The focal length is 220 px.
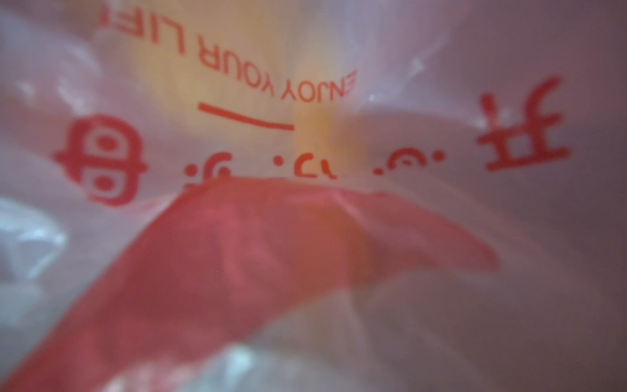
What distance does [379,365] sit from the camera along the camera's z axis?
6.7cm

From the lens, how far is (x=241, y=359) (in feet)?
0.23

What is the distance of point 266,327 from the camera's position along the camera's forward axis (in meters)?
0.07

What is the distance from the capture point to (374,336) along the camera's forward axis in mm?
72
